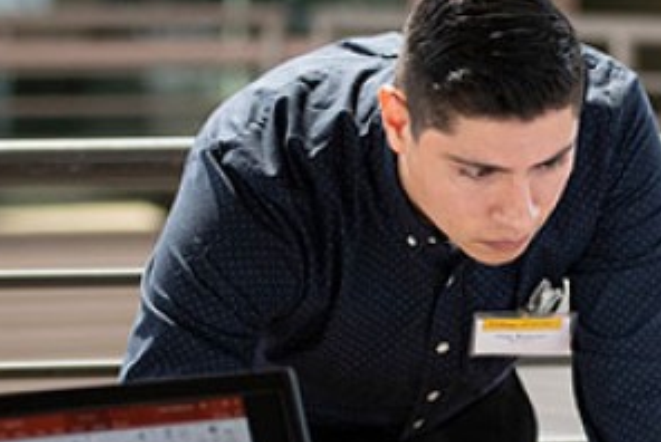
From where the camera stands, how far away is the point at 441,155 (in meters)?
4.01

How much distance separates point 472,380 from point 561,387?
4.64 m

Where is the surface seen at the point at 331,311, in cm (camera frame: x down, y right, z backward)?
(10, 0, -457)

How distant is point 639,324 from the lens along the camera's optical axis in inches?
183

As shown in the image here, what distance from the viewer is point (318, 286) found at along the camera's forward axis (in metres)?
4.51

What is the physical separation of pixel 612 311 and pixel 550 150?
712mm

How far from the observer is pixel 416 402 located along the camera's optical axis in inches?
188

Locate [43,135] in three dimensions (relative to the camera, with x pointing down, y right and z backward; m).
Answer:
(-0.41, -1.36, -19.96)

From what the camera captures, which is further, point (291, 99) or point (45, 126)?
point (45, 126)

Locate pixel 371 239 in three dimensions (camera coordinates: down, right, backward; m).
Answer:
(0.02, 0.04, -4.49)

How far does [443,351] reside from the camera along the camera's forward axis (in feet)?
15.3

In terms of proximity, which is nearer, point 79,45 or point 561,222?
point 561,222

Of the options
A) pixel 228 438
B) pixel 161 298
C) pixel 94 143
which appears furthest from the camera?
pixel 94 143

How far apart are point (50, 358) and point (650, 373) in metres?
7.91

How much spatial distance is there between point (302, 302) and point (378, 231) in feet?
0.38

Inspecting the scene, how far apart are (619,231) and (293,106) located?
40cm

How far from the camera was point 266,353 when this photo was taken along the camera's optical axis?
4692 millimetres

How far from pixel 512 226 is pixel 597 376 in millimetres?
682

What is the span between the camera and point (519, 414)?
5052 mm

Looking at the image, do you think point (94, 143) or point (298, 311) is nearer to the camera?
point (298, 311)

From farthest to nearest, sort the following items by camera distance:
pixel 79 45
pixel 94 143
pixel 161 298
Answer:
pixel 79 45 > pixel 94 143 > pixel 161 298

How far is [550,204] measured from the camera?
407 cm

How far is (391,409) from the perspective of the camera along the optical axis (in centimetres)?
480
